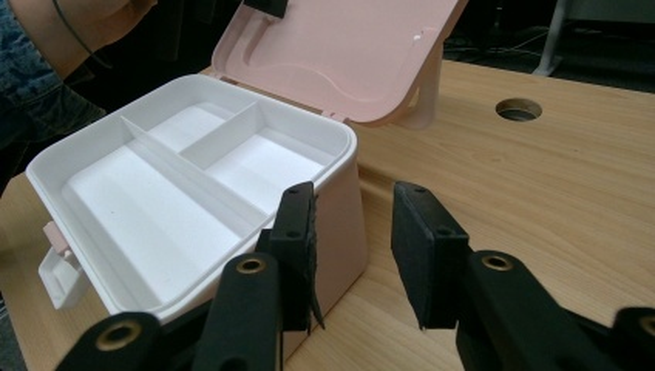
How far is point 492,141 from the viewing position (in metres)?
0.374

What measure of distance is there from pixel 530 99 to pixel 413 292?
0.423 metres

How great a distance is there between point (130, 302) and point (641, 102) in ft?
1.695

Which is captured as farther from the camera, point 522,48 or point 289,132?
point 522,48

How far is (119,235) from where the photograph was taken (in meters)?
0.219

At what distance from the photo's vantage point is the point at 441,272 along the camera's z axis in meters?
0.074

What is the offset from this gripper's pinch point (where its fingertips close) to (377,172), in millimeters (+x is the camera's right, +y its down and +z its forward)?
(47, -21, 258)

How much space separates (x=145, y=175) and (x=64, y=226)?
7.8 cm

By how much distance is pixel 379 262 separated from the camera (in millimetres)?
292

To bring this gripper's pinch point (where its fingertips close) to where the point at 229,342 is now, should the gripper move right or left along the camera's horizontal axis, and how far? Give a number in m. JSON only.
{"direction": "left", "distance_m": 0.023}

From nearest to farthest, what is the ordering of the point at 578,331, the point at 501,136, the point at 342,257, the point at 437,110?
1. the point at 578,331
2. the point at 342,257
3. the point at 501,136
4. the point at 437,110

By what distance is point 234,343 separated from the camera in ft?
0.163

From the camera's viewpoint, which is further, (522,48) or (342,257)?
(522,48)

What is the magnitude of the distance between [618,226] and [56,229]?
0.409 metres

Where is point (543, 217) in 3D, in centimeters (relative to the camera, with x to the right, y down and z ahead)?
(19.1, 2.8, 29.4)

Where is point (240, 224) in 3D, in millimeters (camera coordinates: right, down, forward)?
(-53, 24, 207)

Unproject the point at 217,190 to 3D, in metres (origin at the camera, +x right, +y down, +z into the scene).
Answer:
(-0.072, 0.004, 0.221)

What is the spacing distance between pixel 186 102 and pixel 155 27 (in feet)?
0.293

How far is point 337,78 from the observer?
0.274 m

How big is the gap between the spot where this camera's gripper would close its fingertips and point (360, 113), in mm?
150

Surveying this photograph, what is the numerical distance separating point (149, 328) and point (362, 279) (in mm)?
242

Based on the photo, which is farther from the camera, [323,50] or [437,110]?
[437,110]

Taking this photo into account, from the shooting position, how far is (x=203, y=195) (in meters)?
0.231

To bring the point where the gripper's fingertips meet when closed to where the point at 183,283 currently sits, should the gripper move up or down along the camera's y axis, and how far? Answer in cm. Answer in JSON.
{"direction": "down", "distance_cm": 4.8}

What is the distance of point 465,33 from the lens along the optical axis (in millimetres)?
1920

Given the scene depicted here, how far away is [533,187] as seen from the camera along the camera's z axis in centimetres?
31.9

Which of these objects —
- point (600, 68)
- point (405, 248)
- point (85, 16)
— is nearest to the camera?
point (405, 248)
